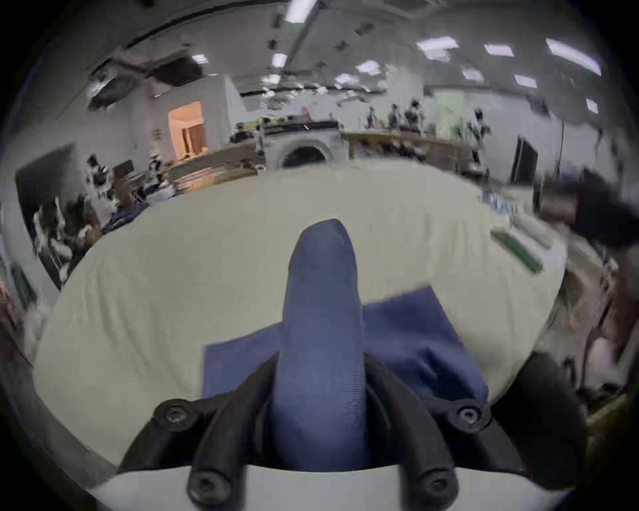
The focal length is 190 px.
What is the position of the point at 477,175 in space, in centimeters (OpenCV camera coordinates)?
(306.6, -156.2, 262.5)

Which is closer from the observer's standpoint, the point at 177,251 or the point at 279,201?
the point at 177,251

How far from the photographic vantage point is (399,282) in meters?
0.25

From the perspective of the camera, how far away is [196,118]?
3931 mm

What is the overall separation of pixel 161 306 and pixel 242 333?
167 millimetres

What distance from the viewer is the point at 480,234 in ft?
1.11

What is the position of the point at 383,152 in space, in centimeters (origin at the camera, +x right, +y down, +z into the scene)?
(176.8, -289.1, 458.0)

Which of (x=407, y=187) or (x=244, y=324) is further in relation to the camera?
(x=407, y=187)

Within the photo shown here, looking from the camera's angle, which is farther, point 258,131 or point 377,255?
point 258,131

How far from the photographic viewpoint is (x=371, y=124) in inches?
210.76

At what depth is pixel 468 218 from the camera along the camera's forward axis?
399 millimetres

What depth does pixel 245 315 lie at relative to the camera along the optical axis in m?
0.22

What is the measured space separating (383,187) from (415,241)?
315mm

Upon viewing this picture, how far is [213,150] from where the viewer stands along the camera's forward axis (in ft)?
3.62

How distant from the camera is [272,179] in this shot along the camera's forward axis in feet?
2.51

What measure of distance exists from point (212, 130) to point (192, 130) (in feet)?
2.36

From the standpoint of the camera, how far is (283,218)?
1.389 ft

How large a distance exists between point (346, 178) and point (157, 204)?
1014mm

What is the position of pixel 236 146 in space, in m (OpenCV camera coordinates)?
(-0.608, -0.803, 1.155)

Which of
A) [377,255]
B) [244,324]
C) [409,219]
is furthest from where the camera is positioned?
[409,219]

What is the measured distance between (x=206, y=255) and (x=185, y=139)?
6581 millimetres

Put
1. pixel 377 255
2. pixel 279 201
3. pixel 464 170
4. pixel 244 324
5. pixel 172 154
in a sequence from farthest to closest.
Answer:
pixel 172 154
pixel 464 170
pixel 279 201
pixel 377 255
pixel 244 324

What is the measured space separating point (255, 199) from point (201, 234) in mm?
212
